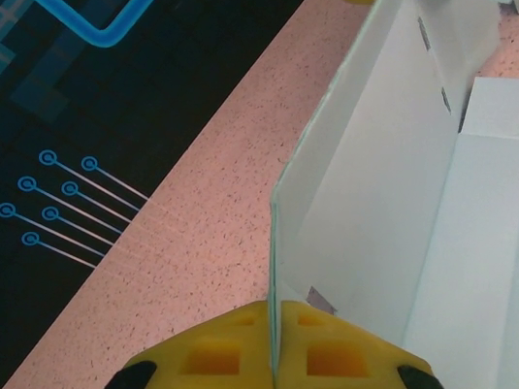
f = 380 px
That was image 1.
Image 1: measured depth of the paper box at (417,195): 0.17 meters.
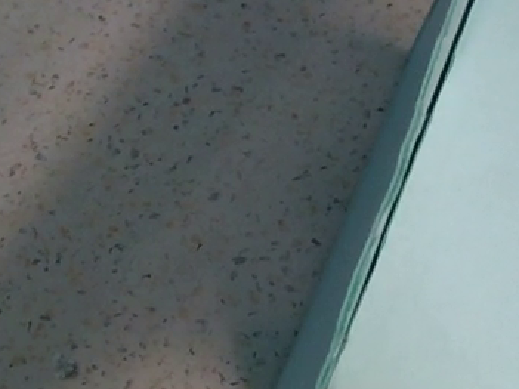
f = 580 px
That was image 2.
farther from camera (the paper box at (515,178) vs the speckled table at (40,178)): The speckled table.
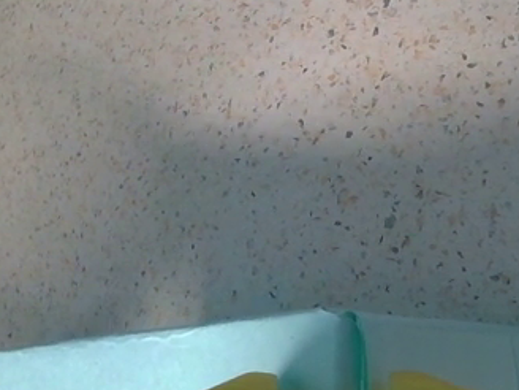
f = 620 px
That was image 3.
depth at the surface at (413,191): 0.20 meters.
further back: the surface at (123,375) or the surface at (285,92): The surface at (285,92).
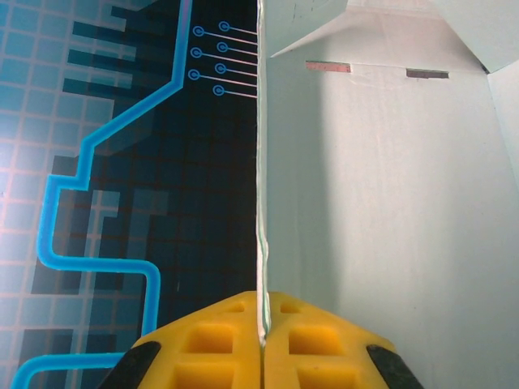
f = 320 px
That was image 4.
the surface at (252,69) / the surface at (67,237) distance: 0.36 meters.
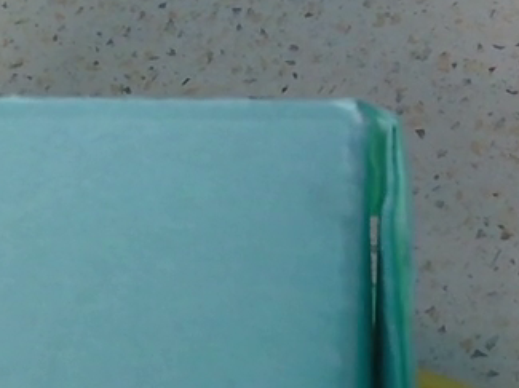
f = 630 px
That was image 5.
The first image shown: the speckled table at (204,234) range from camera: 0.37 meters.
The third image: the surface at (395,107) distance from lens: 0.22 meters.
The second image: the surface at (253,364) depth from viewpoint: 0.20 meters.
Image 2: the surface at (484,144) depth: 0.11 meters.
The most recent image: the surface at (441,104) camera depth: 0.15 meters.
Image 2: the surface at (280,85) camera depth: 0.23 meters.
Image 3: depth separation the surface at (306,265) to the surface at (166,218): 0.07 meters.
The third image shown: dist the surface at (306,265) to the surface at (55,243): 0.19 meters.
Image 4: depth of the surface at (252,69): 0.50 meters.
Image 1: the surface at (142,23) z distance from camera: 0.42 meters.
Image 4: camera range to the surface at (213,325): 0.07 meters.
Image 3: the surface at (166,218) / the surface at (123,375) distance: 0.18 meters.
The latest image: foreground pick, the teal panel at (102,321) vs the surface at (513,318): The teal panel at (102,321).
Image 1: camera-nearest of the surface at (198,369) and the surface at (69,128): The surface at (198,369).
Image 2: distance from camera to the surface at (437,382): 0.10 meters.
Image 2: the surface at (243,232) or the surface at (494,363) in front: The surface at (494,363).
